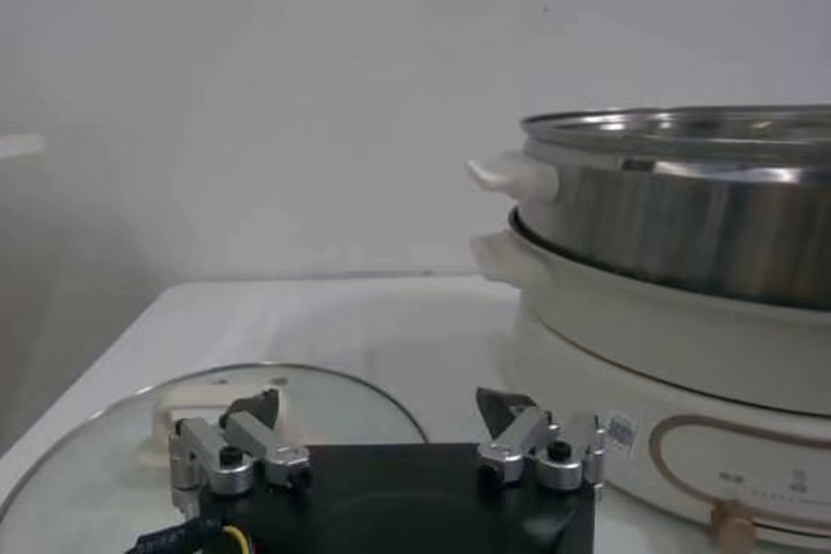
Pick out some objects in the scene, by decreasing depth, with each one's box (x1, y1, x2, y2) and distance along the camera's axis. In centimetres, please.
- white electric cooker: [468, 107, 831, 552], 24.4 cm
- stainless steel steamer pot: [468, 105, 831, 310], 22.0 cm

